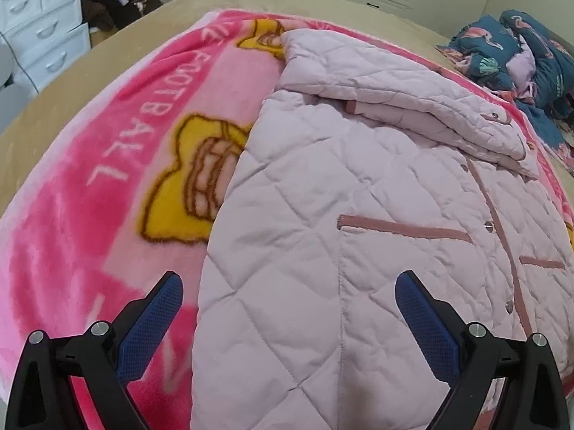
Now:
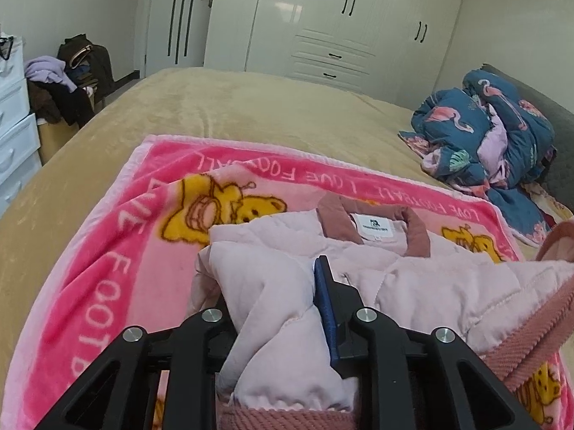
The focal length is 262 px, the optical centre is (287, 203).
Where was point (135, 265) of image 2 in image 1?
[214, 58]
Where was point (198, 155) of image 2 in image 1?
[264, 16]
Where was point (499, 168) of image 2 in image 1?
[527, 88]
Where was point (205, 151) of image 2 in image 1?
[269, 15]
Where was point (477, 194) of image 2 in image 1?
[505, 98]
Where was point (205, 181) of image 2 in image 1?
[273, 23]
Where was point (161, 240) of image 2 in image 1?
[237, 48]
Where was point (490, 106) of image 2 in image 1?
[520, 36]
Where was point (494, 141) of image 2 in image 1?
[523, 62]
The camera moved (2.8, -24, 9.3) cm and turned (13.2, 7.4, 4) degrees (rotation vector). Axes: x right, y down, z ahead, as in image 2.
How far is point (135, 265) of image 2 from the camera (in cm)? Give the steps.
Same point in image 1: (214, 58)
Lens distortion: too large to triangulate
Estimated depth ≈ 32.8 cm
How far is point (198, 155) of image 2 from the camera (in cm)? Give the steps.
Same point in image 1: (264, 16)
Lens distortion: too large to triangulate
Estimated depth ≈ 55.4 cm
